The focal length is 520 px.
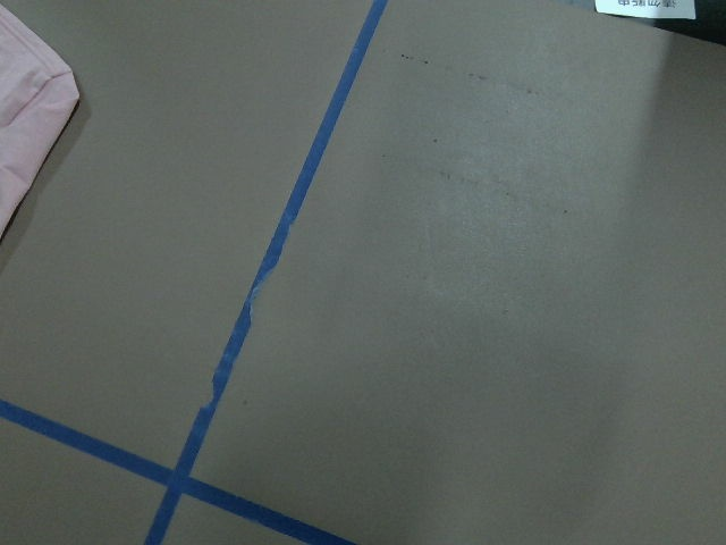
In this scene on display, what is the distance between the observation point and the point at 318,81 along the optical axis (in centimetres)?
38.5

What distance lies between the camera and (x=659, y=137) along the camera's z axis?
36.2cm

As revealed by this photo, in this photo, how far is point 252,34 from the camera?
397 millimetres

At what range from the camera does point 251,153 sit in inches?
14.68

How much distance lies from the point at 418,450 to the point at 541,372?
0.091 metres

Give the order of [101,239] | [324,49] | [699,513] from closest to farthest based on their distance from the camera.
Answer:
1. [699,513]
2. [101,239]
3. [324,49]

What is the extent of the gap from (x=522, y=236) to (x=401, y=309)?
95 millimetres

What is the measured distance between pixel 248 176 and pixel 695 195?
0.304m

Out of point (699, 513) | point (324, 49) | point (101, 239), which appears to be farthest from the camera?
point (324, 49)

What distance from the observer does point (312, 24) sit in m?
0.397

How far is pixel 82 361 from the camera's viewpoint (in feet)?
1.122

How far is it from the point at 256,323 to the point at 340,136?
0.143 m

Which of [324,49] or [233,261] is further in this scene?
[324,49]

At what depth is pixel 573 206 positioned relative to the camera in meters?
0.352

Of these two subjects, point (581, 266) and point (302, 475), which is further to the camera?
point (581, 266)

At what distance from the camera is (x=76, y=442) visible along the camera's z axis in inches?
12.98

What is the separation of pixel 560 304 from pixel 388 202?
0.430 ft

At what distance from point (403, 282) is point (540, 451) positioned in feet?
0.435

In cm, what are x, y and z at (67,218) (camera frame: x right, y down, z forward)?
(-20.8, -3.7, 36.8)

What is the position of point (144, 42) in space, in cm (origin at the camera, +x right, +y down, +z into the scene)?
(-16.8, -17.4, 40.0)

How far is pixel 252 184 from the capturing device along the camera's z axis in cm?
36.7

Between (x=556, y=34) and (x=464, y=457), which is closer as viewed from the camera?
(x=464, y=457)

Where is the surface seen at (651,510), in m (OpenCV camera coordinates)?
(0.168, 0.140, 0.305)
